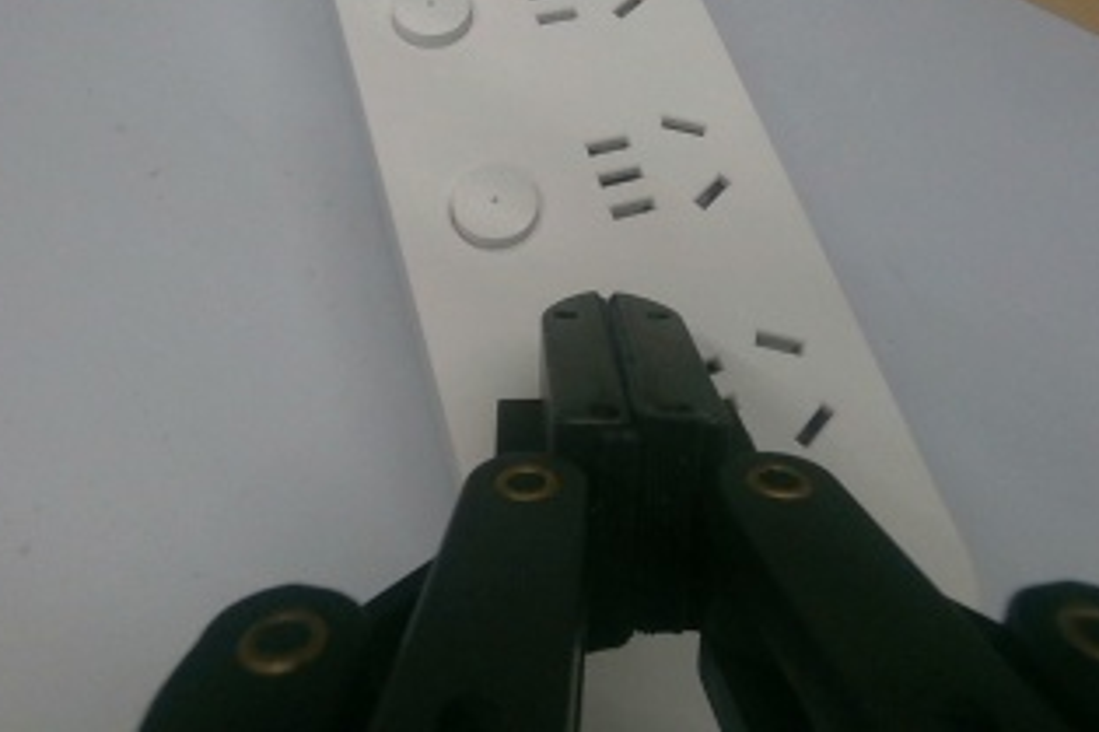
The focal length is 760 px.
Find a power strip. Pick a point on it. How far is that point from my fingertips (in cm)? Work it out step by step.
Where the fingertips would meet: pixel (580, 355), depth ≈ 11.2 cm
Power strip: pixel (579, 166), depth ≈ 12.8 cm
Ahead = object depth - fingertip depth = 12.8 - 11.2 = 1.6 cm
Right of the fingertips ≈ 0.1 cm
Down from the fingertips ≈ -3.1 cm
Distance = √(ahead² + right² + down²) = √(1.6² + 0.1² + (-3.1)²) = 3.5 cm
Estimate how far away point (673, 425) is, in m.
0.073
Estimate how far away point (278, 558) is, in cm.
13.3
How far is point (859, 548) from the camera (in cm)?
6.2
